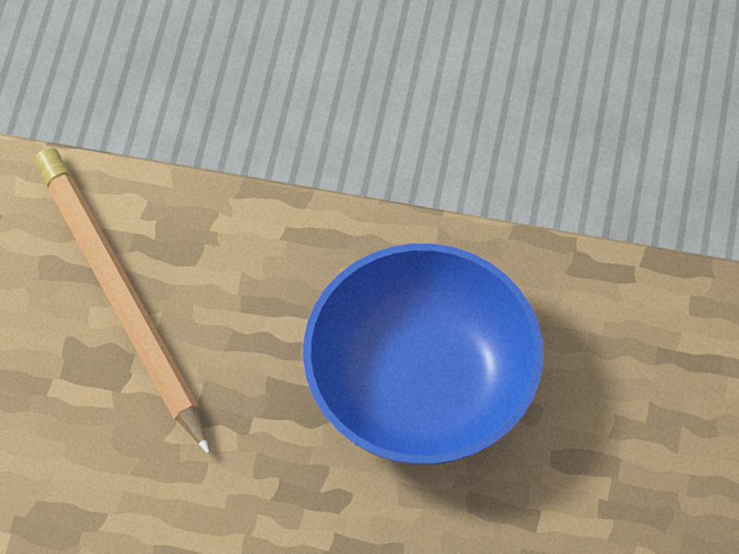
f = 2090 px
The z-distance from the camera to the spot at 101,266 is 81.2 centimetres.
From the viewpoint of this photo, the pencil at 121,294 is 80.6 centimetres away.
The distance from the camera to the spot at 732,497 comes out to 78.0 centimetres.
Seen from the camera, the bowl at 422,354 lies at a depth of 80.1 centimetres.
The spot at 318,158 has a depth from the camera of 188.4 centimetres.
